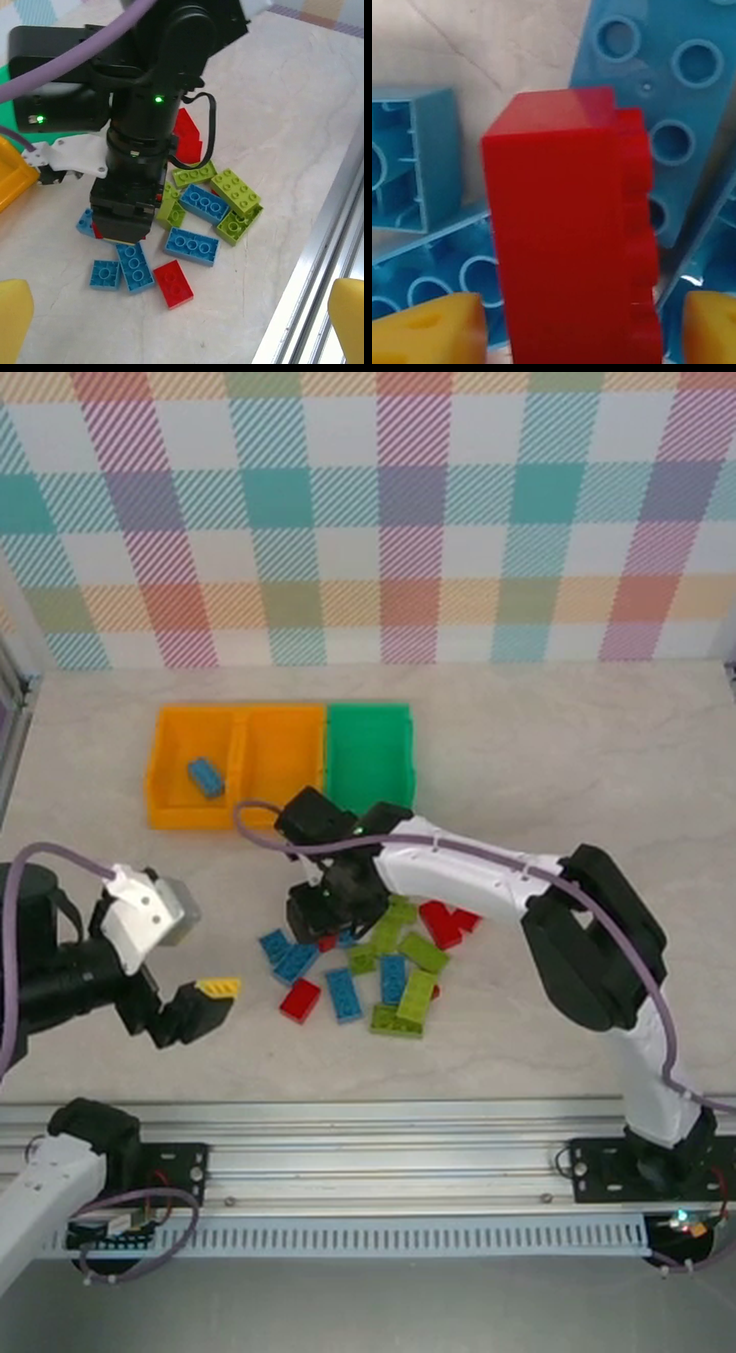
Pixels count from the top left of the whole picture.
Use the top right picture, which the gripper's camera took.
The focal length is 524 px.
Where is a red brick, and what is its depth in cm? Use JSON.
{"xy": [573, 239], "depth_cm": 7.4}
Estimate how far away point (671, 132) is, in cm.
10.4
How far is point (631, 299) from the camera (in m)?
0.082
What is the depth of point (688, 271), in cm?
11.4
